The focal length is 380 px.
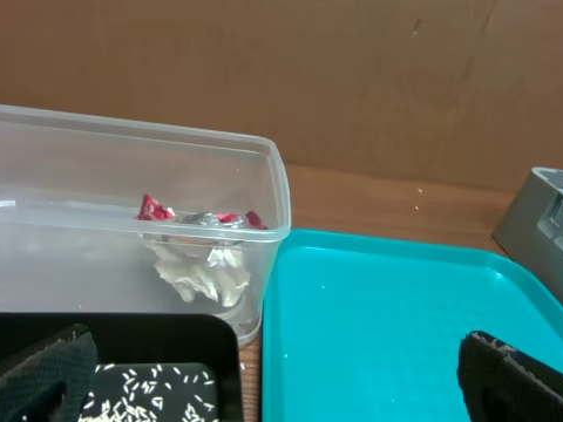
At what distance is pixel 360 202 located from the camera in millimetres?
550

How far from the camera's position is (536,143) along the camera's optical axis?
62.9 centimetres

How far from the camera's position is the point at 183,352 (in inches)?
10.51

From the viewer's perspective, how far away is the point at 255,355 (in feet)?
0.958

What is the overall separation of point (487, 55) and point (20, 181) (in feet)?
2.060

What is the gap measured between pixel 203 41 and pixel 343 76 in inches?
8.10

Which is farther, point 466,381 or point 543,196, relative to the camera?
point 543,196

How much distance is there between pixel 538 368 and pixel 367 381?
0.780 ft

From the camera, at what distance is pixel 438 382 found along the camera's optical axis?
296mm

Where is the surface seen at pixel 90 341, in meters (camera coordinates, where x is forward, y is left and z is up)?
(0.094, 0.048, -0.033)

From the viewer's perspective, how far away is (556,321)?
1.229ft

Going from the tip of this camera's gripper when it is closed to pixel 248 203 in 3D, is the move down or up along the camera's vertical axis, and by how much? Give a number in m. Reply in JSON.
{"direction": "up", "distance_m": 0.043}

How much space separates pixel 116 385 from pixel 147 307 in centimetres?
6.6

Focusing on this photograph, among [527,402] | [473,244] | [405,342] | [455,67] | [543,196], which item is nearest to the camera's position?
[527,402]

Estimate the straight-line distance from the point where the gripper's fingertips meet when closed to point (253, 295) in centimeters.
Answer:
19.4

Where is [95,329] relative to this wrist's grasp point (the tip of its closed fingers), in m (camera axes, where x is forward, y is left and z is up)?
(0.151, 0.120, -0.044)

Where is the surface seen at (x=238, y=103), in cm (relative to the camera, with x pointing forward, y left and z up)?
(57.8, 6.5, 16.3)

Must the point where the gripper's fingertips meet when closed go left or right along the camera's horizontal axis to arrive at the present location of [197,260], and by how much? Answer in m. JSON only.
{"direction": "left", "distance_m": 0.058}

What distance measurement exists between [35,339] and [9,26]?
19.19 inches

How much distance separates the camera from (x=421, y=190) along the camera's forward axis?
62.2 cm

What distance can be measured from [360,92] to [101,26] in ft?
1.241

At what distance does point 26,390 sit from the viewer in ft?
0.228

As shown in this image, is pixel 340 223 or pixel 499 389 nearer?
pixel 499 389

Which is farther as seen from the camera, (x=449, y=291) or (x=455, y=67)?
(x=455, y=67)

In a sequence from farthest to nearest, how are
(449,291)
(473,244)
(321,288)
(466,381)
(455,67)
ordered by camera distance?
1. (455,67)
2. (473,244)
3. (449,291)
4. (321,288)
5. (466,381)

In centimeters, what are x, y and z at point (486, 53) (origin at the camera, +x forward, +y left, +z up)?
(55.2, -29.8, 23.0)

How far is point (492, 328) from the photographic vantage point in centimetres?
35.9
